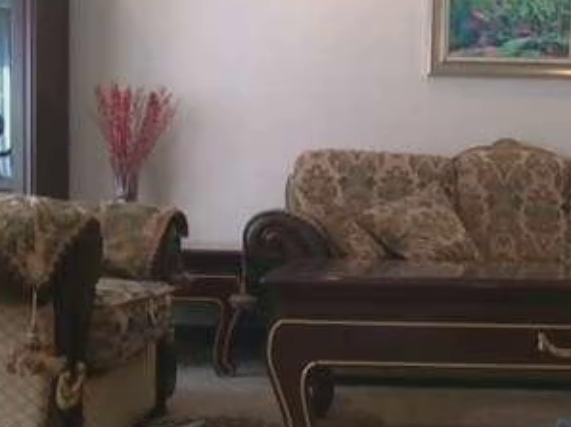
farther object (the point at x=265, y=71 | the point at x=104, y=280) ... The point at x=265, y=71
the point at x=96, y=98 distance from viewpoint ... 3.95 meters
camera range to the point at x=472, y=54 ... 3.76 meters
